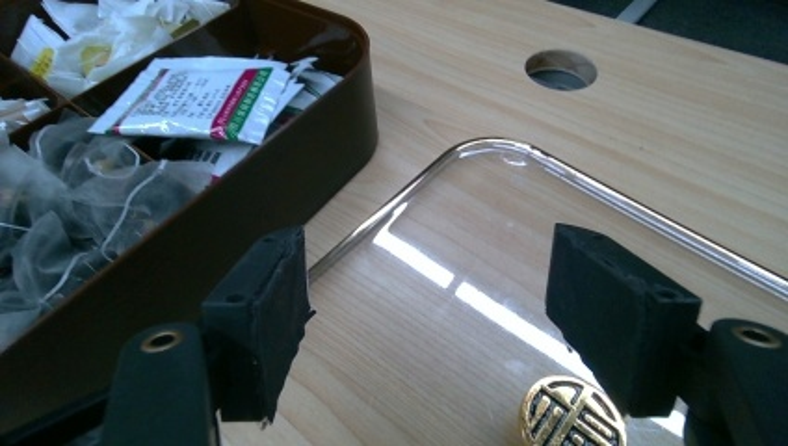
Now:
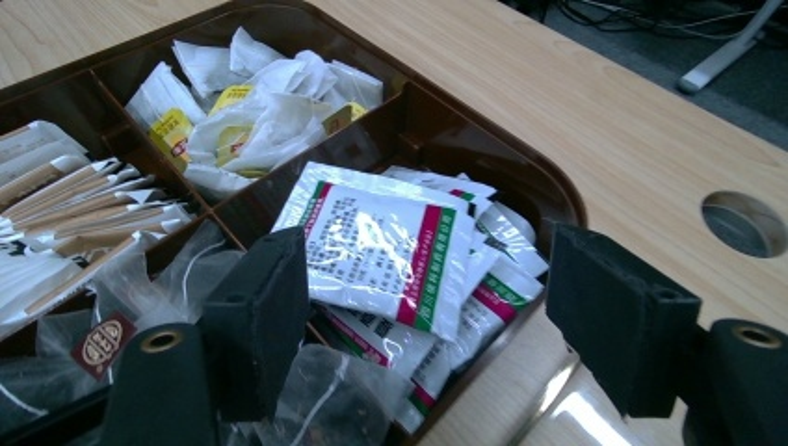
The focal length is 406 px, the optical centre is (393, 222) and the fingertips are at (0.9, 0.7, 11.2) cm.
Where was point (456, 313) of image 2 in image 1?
[264, 127]
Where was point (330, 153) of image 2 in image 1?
[177, 53]
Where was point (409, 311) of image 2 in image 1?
[219, 127]
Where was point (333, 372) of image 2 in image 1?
[150, 171]
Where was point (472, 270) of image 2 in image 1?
[281, 102]
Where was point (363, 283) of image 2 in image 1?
[183, 116]
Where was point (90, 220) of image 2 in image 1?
out of view
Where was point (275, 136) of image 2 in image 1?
[133, 52]
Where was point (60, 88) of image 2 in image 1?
out of view
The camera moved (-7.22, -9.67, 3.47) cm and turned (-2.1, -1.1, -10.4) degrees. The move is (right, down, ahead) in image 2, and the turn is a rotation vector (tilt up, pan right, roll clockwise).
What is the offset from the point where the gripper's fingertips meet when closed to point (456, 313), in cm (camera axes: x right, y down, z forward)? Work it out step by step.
In image 1: (264, 127)
Lens distortion: small
Without the rotation = (264, 127) rotated by (2.1, 1.1, 10.4) degrees = (292, 91)
Parallax in y = 91 − 313 = -222 px
Pixels from centre = 91 − 222 = -131 px
Depth = (focal length × move down − pixels from centre × move ahead) ÷ parallax = (406 × (-9.67) − (-131) × 3.47) ÷ (-222) = (-3926.02 − (-454.57)) ÷ (-222) = -3471.45 ÷ (-222) = 15.6 cm
Right of the camera = (x − centre x) × depth ÷ focal length = (456 − 393) × 15.6 ÷ 406 = 2.4 cm
Down from the camera = (y − centre y) × depth ÷ focal length = (313 − 222) × 15.6 ÷ 406 = 3.5 cm
From the fingertips = (right, down, depth) − fingertips = (2.4, 3.5, 15.6) − (0.9, 0.7, 11.2) = (1.5, 2.8, 4.4) cm
Would the fingertips close on that exact spot? no
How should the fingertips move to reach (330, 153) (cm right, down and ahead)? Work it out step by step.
In image 1: (177, 53)
Lens distortion: small
Without the rotation = (177, 53) rotated by (2.1, 1.1, 10.4) degrees = (219, 1)
Parallax in y = 1 − 153 = -152 px
Pixels from centre = 1 − 222 = -221 px
Depth = (focal length × move down − pixels from centre × move ahead) ÷ parallax = (406 × (-9.67) − (-221) × 3.47) ÷ (-152) = (-3926.02 − (-766.87)) ÷ (-152) = -3159.15 ÷ (-152) = 20.8 cm
Right of the camera = (x − centre x) × depth ÷ focal length = (330 − 393) × 20.8 ÷ 406 = -3.2 cm
Down from the camera = (y − centre y) × depth ÷ focal length = (153 − 222) × 20.8 ÷ 406 = -3.5 cm
From the fingertips = (right, down, depth) − fingertips = (-3.2, -3.5, 20.8) − (0.9, 0.7, 11.2) = (-4.1, -4.2, 9.6) cm
Would the fingertips close on that exact spot? no
